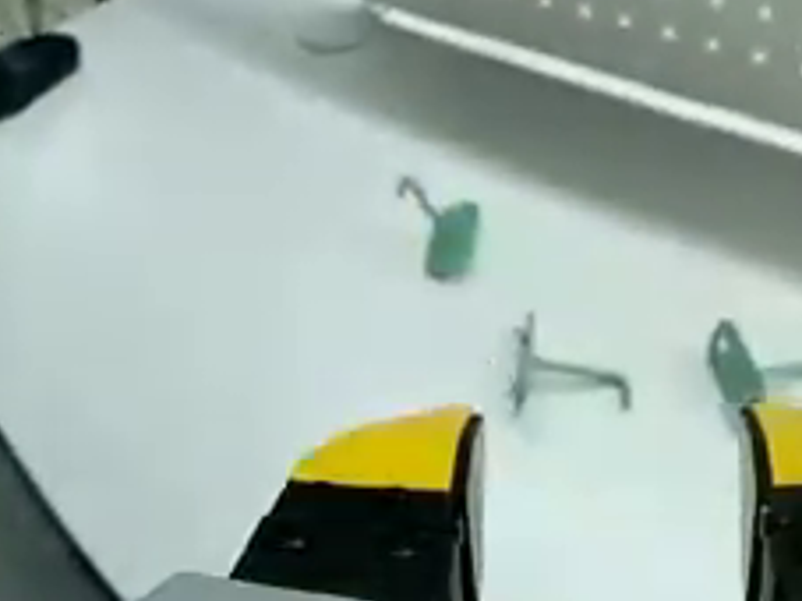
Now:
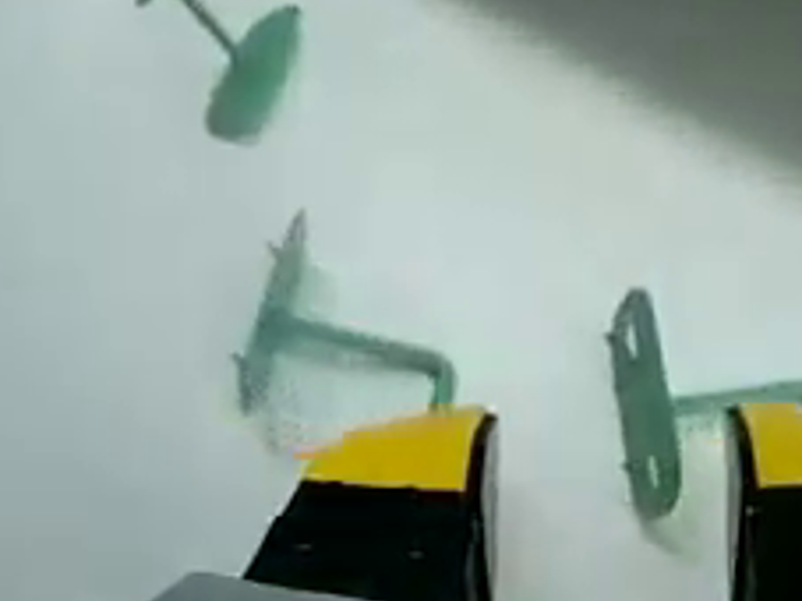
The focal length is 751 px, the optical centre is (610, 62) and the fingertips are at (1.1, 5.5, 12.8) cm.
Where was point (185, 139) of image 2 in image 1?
[408, 284]
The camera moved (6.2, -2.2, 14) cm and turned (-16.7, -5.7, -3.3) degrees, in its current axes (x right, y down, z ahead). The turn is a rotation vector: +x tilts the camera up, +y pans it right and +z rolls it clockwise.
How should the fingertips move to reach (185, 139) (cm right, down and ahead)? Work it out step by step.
Match in image 1: (408, 284)
Lens distortion: too large to triangulate
Depth by eye ~ 18.3 cm
Right of the camera ~ -11.8 cm
Down from the camera ~ 2.1 cm
From the fingertips = (right, down, depth) - fingertips = (-11.8, 2.1, 18.3) - (1.1, 5.5, 12.8) = (-12.9, -3.4, 5.5) cm
Between the fingers? no
